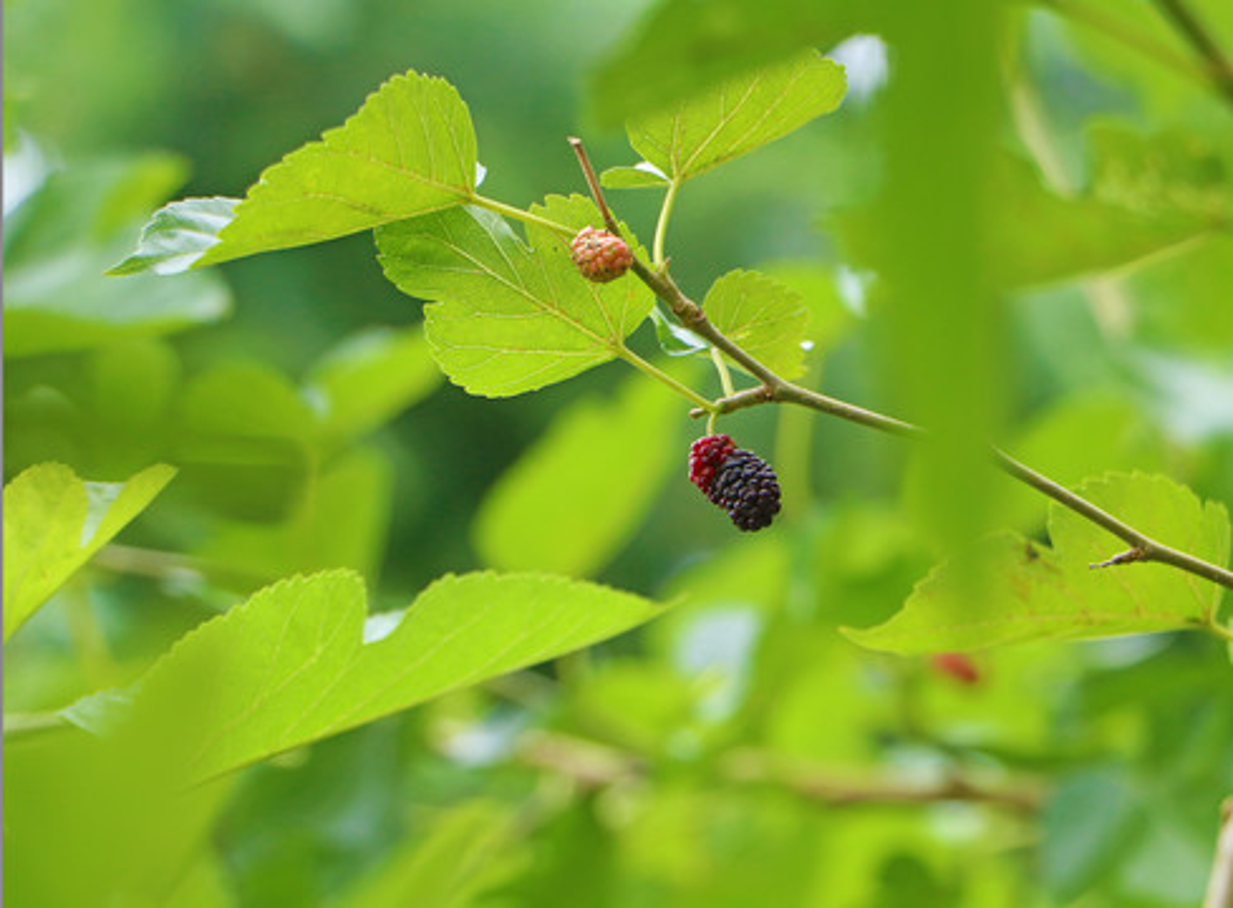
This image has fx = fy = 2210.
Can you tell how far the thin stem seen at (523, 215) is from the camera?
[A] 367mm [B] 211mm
[A]
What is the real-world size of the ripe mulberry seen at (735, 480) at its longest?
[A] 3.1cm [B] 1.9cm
[B]
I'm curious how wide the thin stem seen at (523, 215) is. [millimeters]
2mm.
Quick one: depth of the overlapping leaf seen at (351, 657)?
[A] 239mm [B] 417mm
[B]
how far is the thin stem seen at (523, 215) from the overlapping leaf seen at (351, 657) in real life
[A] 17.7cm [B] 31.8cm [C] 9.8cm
[C]
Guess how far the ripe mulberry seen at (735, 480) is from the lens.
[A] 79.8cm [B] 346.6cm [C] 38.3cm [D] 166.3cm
[C]
